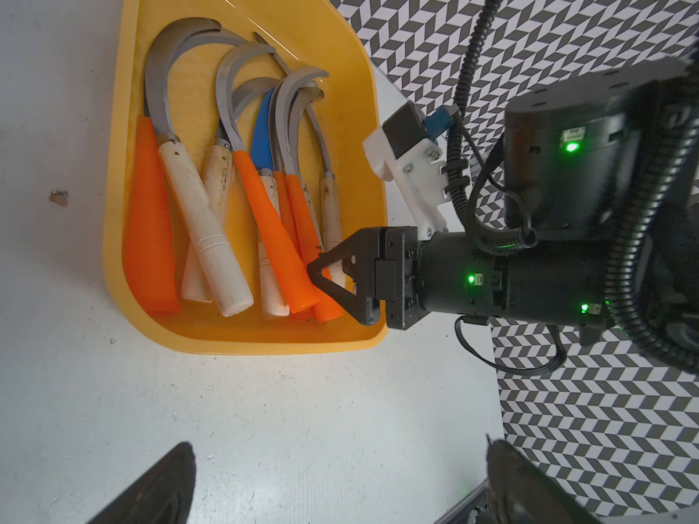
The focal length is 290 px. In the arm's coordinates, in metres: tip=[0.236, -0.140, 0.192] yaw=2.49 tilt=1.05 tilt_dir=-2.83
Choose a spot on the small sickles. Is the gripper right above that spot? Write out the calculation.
Small sickles: at (199, 218)
Going straight down, the gripper lands at: (148, 408)
Gap right in the image: about 0.000 m
Gap up in the image: about 0.122 m
Image right, in the arm's axes = (cos(yaw), sin(yaw)) = (cos(2.49), sin(2.49)) = (-0.795, 0.606)
Image up, in the arm's axes = (-sin(yaw), cos(yaw)) = (-0.606, -0.795)
Move = gap right * image right + gap up * image up = 0.000 * (-0.795, 0.606) + 0.122 * (-0.606, -0.795) = (-0.074, -0.097) m
New position = tip + move = (0.236, -0.140) + (-0.074, -0.097) = (0.162, -0.237) m
Distance to move = sqrt((-0.074)^2 + (-0.097)^2) = 0.122 m
Lined up (within 0.02 m)? 0.122 >= 0.02, so no
